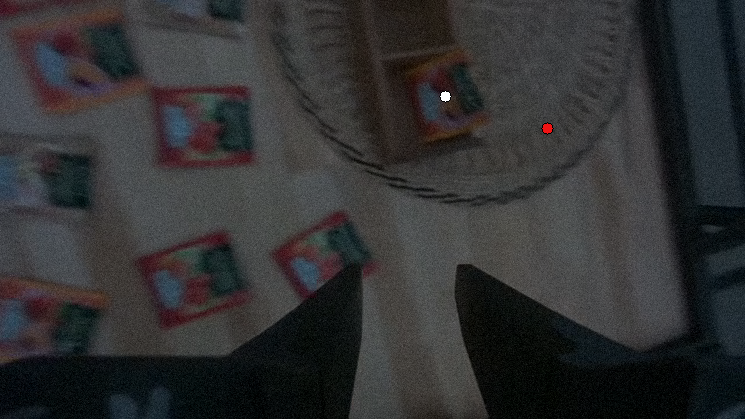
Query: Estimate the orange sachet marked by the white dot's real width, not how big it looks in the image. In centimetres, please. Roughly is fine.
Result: 5 centimetres.
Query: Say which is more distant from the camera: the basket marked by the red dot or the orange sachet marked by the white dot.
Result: The basket.
